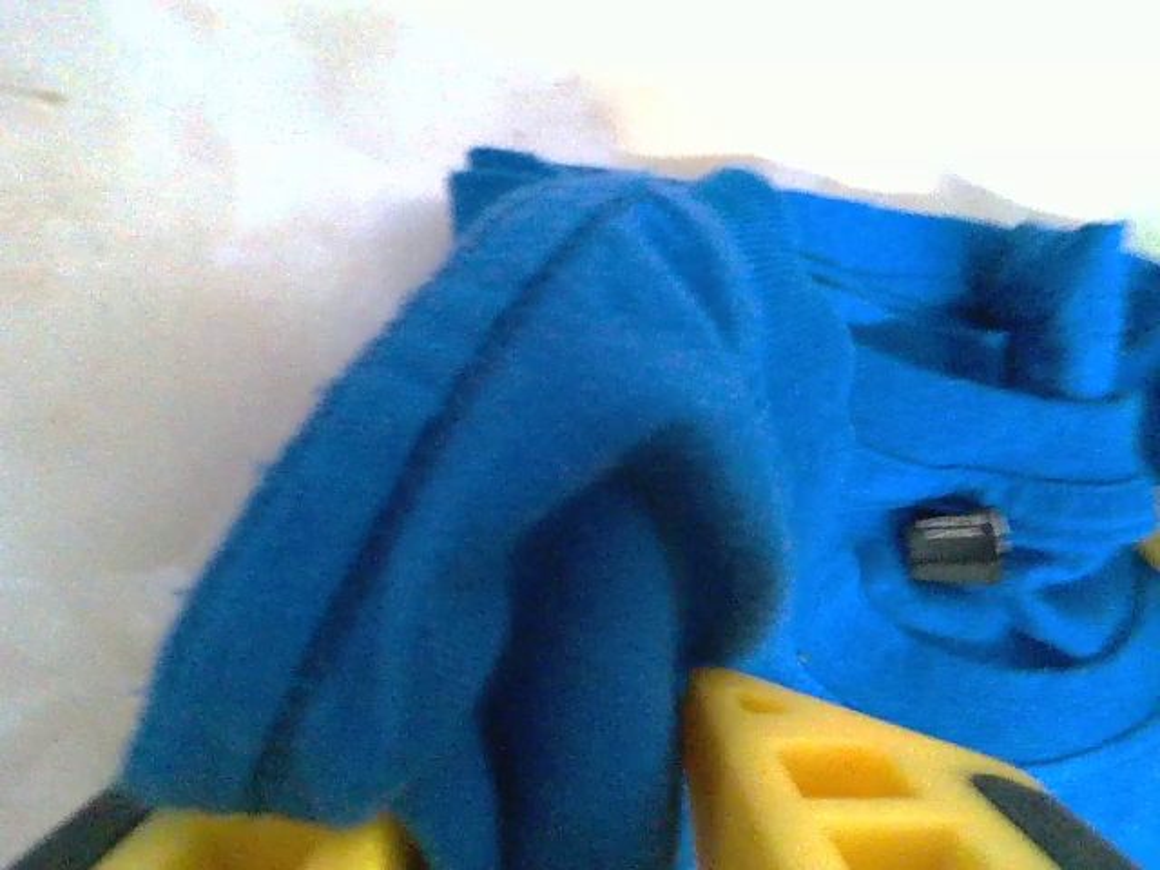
1. Tell me the coordinates of the small tag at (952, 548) in the camera's frame of reference, where the axes are x right, y down, z forward, in metres.
0.067, 0.019, 0.124
